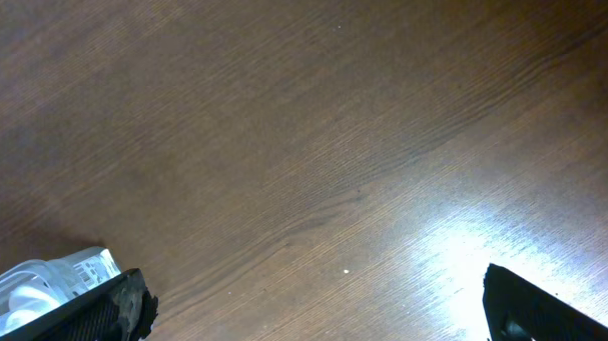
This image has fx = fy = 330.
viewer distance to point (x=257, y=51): 35.4 cm
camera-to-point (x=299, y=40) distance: 35.5 cm
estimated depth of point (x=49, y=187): 35.1 cm
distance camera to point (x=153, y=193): 35.5 cm
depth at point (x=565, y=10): 36.3 cm
